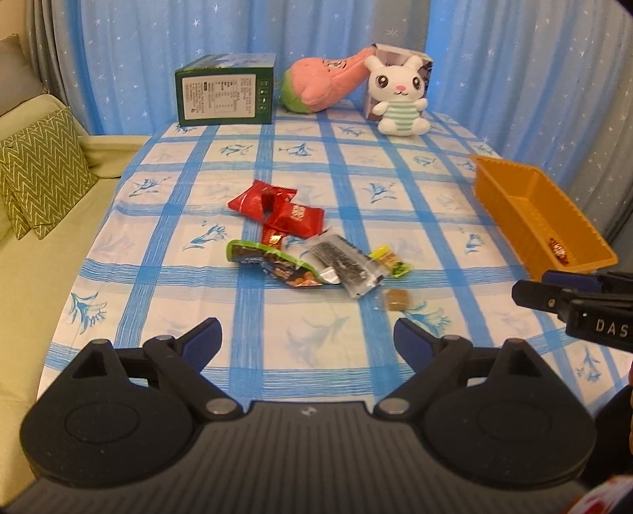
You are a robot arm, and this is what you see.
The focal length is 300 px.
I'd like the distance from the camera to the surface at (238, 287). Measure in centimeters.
About 29 cm.
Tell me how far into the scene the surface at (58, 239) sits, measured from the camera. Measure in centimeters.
About 73 cm.
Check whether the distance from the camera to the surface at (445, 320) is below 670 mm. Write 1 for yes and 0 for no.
1
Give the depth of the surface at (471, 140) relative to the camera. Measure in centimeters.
About 65 cm.
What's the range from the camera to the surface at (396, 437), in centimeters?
About 5 cm.
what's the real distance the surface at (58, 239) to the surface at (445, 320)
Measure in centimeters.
About 109 cm.
